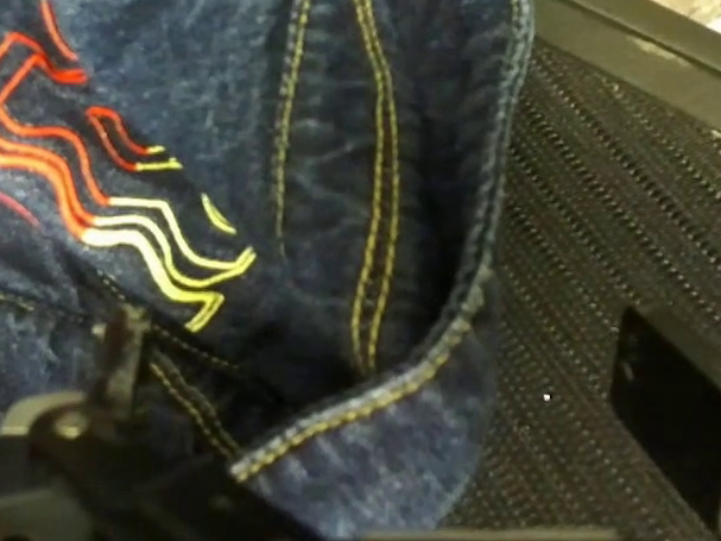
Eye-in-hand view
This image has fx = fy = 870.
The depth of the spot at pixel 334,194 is sixteen centimetres.
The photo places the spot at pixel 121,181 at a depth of eighteen centimetres.
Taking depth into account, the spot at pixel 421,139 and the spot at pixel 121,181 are six centimetres apart.
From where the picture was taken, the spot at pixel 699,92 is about twenty-two centimetres away.
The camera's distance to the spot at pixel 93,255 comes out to nineteen centimetres.
